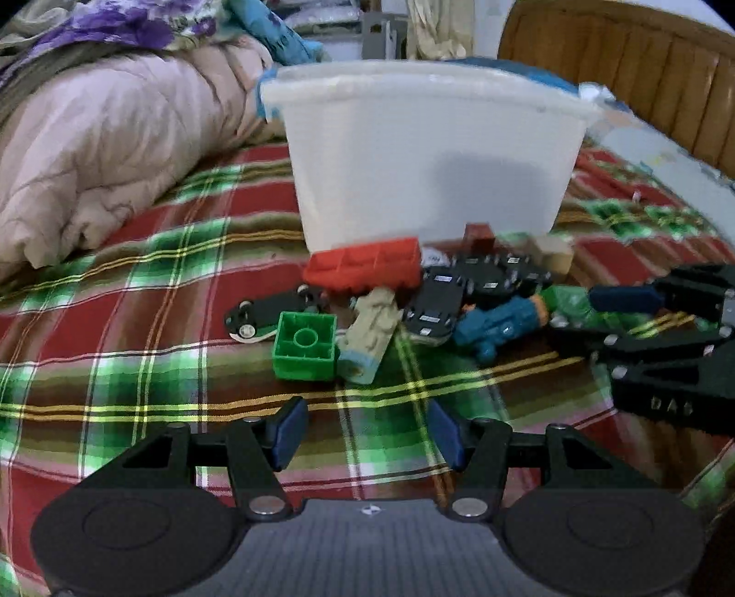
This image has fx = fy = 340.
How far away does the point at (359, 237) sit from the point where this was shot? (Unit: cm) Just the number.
26.1
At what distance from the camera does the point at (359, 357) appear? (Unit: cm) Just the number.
17.2
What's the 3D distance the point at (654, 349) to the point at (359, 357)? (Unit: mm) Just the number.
143
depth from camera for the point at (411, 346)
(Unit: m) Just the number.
0.199
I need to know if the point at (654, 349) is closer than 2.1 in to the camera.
nope
